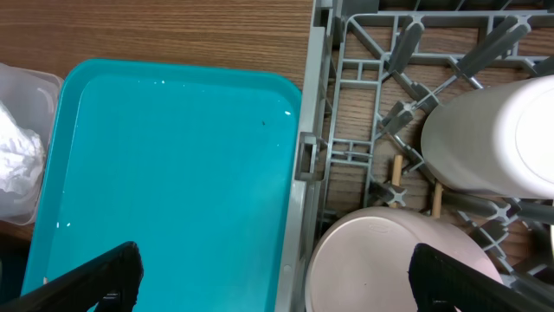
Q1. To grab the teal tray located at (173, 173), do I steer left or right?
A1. left

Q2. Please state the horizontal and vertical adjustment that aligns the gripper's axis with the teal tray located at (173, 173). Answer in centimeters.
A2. left 11.1 cm, then down 7.4 cm

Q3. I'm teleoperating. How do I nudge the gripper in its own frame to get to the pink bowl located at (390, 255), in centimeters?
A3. right 6.7 cm, then down 4.9 cm, then forward 5.2 cm

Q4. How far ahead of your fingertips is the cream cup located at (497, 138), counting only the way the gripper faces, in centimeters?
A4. approx. 5.4 cm

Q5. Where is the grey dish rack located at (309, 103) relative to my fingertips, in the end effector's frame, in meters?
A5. right 0.021 m, then up 0.028 m, then forward 0.097 m

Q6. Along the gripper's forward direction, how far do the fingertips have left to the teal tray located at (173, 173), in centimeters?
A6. approx. 19.5 cm

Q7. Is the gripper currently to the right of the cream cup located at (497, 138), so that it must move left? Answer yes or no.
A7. no

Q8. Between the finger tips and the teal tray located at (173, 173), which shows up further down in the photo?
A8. the finger tips

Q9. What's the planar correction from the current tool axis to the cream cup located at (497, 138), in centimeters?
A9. right 10.7 cm, then up 2.3 cm

